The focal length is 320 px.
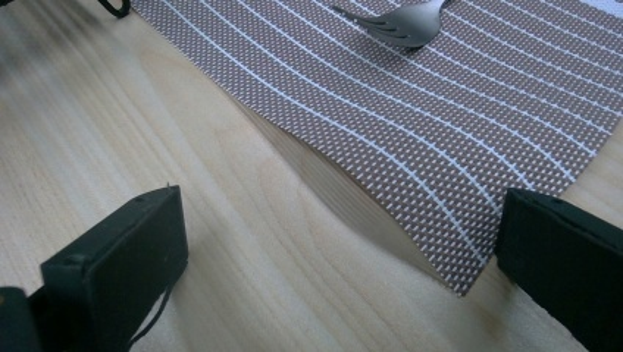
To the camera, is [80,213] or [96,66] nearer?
[80,213]

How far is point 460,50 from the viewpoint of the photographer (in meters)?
0.13

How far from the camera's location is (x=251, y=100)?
0.12m

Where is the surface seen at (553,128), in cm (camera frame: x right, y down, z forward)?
(8.4, -1.6, 11.0)

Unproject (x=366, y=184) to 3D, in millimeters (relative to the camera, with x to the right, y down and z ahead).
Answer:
(18, 3, 101)

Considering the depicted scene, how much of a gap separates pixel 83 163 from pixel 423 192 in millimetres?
115

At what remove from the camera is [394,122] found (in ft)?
0.36

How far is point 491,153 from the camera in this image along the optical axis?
0.10 meters

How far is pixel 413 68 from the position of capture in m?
0.13

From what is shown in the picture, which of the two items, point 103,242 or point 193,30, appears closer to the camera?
point 103,242

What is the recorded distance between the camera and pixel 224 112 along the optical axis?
0.12 metres

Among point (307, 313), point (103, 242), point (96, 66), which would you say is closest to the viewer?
point (103, 242)

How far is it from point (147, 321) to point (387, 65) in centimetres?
12.1

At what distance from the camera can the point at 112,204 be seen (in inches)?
4.06

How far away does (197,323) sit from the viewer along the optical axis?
8.7 centimetres

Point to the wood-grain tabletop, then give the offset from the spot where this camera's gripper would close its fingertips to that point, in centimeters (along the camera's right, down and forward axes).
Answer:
[147,132], offset (-6.8, -2.2, 0.3)

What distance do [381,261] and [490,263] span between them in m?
0.03

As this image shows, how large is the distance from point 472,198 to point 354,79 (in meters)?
0.06
